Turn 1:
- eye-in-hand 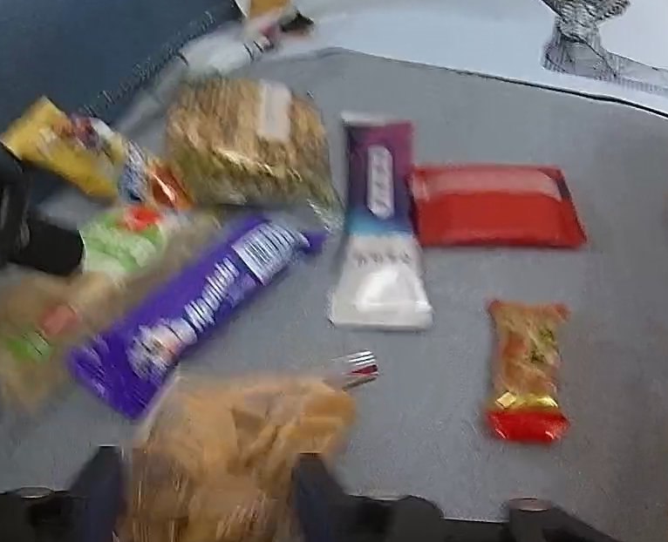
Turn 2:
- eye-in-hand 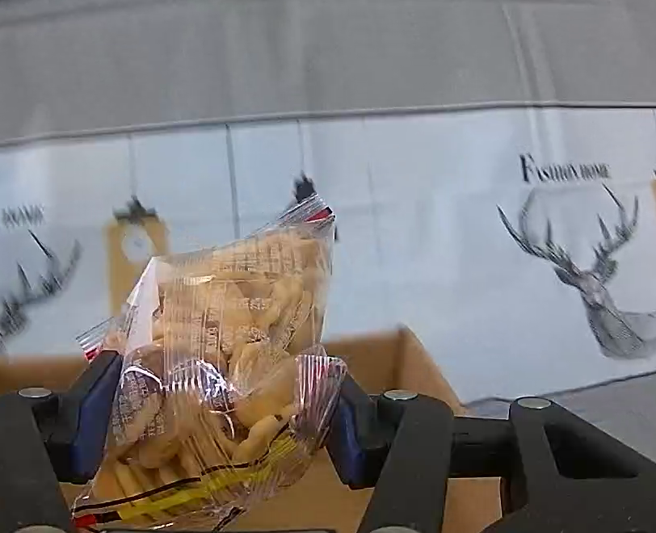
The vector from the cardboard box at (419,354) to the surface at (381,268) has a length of 10 inches.
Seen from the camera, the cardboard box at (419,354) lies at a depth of 14 inches.
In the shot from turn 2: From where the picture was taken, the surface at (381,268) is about 23 inches away.
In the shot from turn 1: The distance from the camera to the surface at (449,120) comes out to 15 inches.
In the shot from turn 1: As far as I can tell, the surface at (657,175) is 13 inches from the camera.
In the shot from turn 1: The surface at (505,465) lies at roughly 8 inches from the camera.
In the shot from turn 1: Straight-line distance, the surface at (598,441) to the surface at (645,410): 1 inch.
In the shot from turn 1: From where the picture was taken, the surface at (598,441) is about 8 inches away.
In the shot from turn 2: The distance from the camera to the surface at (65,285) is 22 inches.
